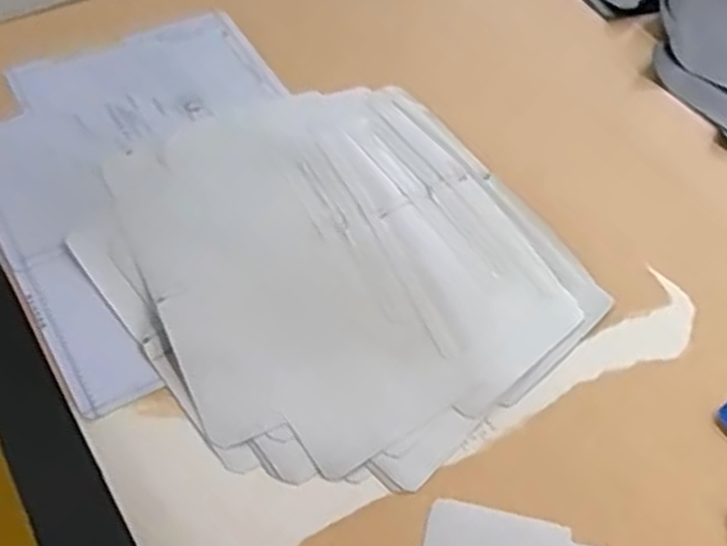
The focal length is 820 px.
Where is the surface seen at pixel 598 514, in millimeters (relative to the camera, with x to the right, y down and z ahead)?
(139, 143, 481)

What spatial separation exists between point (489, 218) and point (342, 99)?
0.159 metres

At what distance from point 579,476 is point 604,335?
0.106 metres

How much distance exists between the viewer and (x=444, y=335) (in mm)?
539

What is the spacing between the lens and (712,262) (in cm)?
59.8

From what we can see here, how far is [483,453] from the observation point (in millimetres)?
497

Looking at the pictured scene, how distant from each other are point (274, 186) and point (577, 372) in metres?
0.244

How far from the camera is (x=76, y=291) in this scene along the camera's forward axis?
1.773 feet

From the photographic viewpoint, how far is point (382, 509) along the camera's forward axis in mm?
472

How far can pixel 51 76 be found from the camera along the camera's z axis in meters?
0.652

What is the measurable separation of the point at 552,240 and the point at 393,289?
0.431ft

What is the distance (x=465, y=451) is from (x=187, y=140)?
31.3 centimetres

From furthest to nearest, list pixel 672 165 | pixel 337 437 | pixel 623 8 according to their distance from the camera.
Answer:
pixel 623 8 > pixel 672 165 > pixel 337 437

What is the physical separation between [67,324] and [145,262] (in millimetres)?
64

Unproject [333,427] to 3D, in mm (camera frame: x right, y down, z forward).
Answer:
(-18, 94, 496)

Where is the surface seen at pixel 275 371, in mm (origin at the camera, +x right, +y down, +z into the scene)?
(-55, 61, 511)

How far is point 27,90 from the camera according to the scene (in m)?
0.643

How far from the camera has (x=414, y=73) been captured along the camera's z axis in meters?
0.705

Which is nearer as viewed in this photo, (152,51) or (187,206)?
(187,206)

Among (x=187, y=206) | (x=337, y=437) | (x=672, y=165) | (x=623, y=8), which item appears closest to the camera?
(x=337, y=437)

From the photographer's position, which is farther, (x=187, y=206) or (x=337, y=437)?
(x=187, y=206)

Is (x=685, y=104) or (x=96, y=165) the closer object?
(x=96, y=165)

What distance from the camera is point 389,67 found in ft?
2.323
